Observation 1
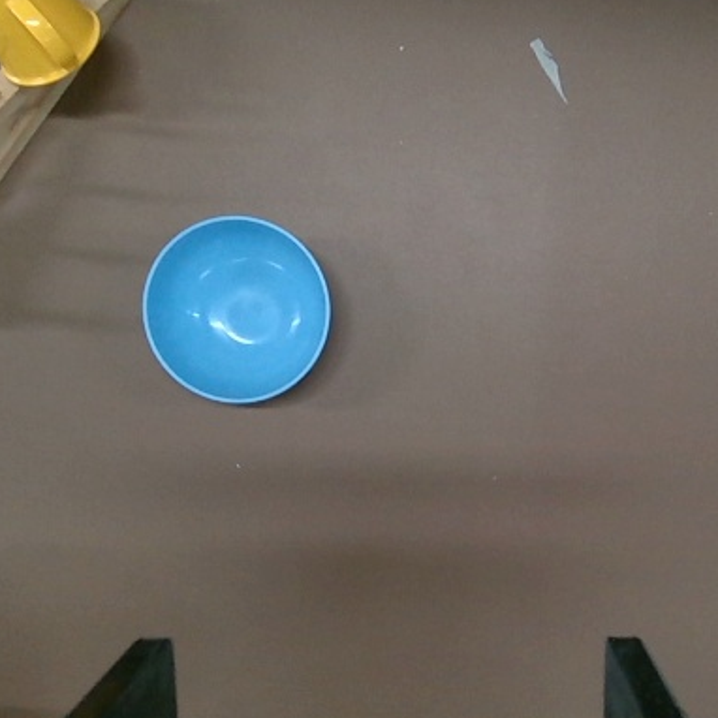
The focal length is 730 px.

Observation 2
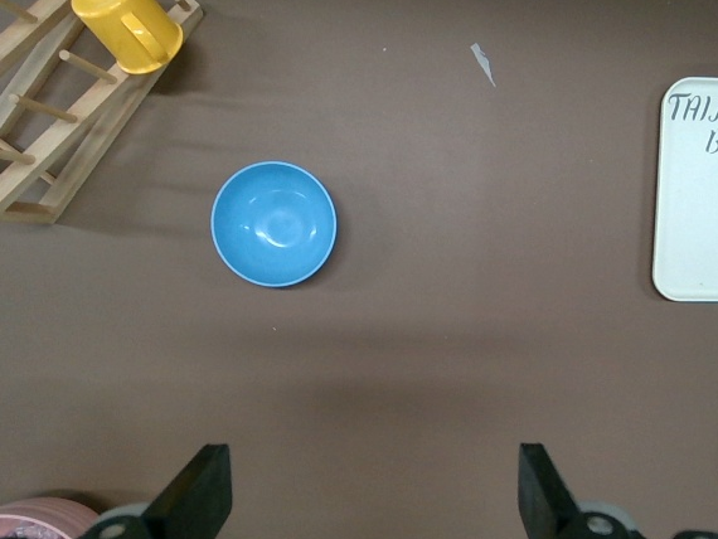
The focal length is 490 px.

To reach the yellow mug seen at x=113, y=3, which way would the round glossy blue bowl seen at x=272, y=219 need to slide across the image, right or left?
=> left
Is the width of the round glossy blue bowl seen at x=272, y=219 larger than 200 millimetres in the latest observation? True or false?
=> False.
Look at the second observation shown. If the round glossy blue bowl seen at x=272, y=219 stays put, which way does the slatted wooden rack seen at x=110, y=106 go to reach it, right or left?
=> right
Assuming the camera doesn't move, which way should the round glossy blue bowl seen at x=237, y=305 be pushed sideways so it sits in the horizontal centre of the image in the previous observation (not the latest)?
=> right
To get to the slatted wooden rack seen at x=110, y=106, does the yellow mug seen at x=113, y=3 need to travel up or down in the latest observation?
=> down
